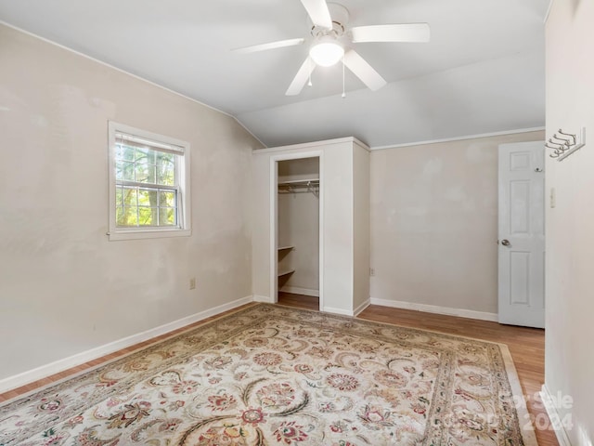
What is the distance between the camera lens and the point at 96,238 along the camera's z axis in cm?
273

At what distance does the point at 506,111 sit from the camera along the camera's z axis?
333 centimetres

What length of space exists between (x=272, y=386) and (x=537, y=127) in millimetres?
3816

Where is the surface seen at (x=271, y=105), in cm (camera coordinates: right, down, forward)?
(-31, -144, 381)

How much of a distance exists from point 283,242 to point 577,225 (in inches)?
161

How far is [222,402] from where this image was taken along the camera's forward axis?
2.03 meters

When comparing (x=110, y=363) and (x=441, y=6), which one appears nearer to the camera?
(x=441, y=6)

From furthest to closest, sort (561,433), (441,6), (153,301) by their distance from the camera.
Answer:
(153,301) > (441,6) > (561,433)

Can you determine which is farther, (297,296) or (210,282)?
(297,296)

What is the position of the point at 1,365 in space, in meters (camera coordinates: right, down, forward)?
(-2.08, 1.00, 2.19)

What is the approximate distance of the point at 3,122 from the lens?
2.20m

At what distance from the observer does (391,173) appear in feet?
13.9

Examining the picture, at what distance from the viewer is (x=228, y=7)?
6.76 ft

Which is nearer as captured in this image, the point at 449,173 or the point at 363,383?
the point at 363,383

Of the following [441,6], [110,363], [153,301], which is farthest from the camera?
[153,301]

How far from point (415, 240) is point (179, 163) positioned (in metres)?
3.09

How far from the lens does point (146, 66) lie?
2828 mm

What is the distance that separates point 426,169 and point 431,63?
5.05 feet

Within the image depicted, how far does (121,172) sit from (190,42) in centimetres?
137

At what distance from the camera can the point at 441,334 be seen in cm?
318

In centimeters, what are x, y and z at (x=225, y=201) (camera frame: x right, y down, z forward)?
(-94, -28, 405)

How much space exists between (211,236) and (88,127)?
170cm

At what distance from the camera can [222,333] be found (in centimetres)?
325
